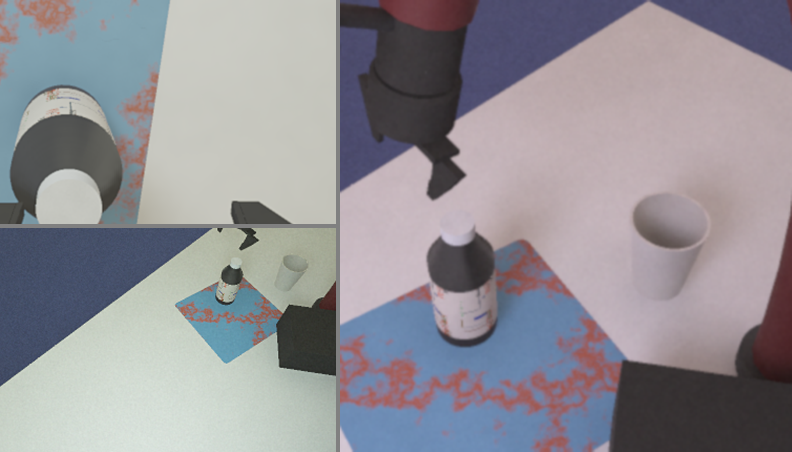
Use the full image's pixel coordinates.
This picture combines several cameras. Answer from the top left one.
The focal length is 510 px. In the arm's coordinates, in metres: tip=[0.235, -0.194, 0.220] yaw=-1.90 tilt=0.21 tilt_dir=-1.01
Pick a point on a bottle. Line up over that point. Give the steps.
Bottle: at (65, 161)
Going straight down, the gripper lands at: (85, 81)
Error right in the picture ≈ -0.019 m
Error up in the picture ≈ -0.017 m
Picture right, in the arm's axes = (cos(yaw), sin(yaw)) = (cos(-1.90), sin(-1.90)) = (-0.323, -0.946)
Picture up, in the arm's axes = (-sin(yaw), cos(yaw)) = (0.946, -0.323)
Move = error right × picture right + error up × picture up = -0.019 × (-0.323, -0.946) + (-0.017) × (0.946, -0.323) = (-0.010, 0.023) m
Goal = tip + move = (0.235, -0.194) + (-0.010, 0.023) = (0.225, -0.171) m
Distance to move = √((-0.010)² + 0.023²) = 0.025 m
Lined up to begin with (within 0.02 m)? 0.025 ≥ 0.02, so no
